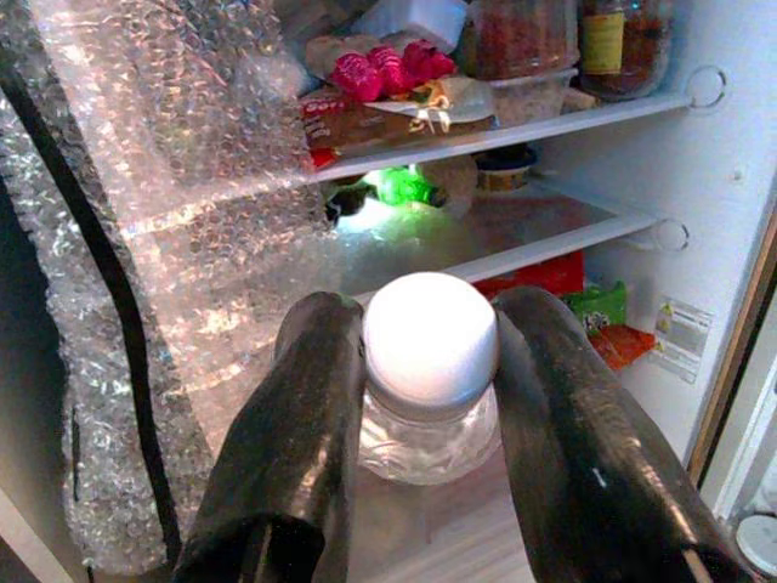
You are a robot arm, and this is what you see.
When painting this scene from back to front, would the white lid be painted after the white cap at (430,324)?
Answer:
no
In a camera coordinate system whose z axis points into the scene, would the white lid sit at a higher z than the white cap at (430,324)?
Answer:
yes
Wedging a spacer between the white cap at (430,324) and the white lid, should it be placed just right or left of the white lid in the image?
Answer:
left
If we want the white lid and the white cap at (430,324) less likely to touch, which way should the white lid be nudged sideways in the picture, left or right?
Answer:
right
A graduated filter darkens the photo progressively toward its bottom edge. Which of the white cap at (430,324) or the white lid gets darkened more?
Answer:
the white lid
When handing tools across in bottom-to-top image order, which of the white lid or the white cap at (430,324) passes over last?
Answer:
the white cap
